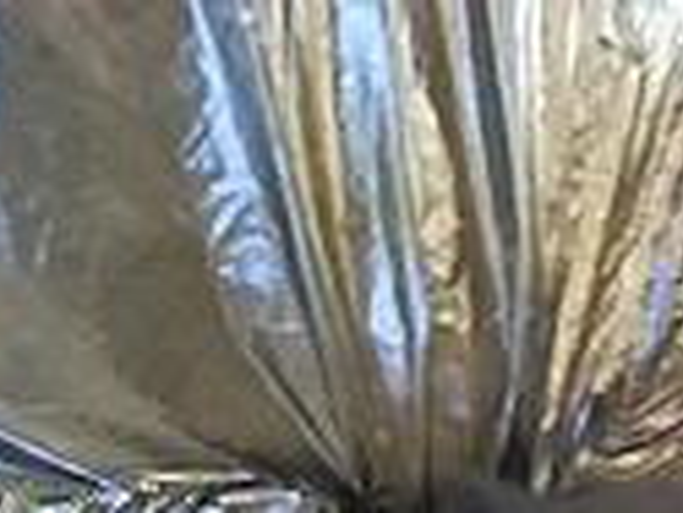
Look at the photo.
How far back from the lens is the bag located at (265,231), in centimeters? 12.4 centimeters
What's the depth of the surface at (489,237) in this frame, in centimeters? 12.3 centimeters
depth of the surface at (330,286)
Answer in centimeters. 12.2 centimeters
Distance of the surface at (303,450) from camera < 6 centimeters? nope
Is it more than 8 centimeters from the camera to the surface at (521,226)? yep
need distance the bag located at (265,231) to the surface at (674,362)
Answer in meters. 0.112 meters
